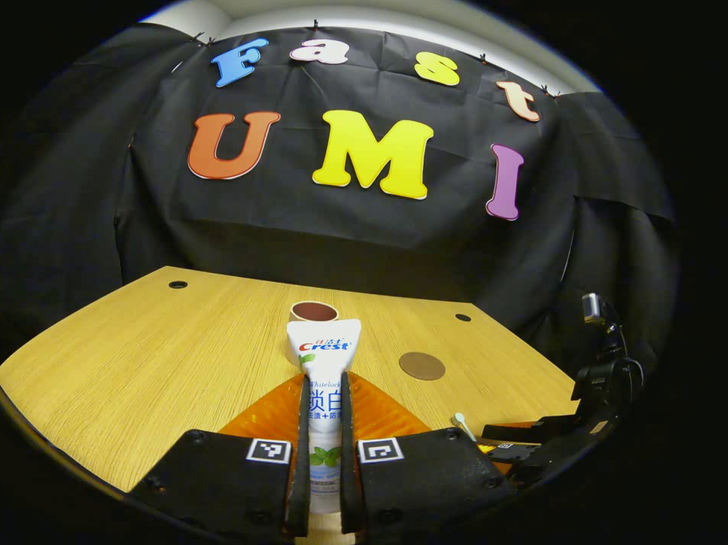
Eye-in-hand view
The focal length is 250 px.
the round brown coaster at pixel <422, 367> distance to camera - 38.8 cm.
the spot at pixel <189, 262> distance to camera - 65.0 cm.
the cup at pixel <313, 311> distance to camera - 34.8 cm.
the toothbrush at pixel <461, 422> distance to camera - 25.2 cm.
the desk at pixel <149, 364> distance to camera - 21.8 cm.
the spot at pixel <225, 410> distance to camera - 20.6 cm.
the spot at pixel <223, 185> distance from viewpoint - 59.8 cm.
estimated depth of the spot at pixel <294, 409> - 9.2 cm.
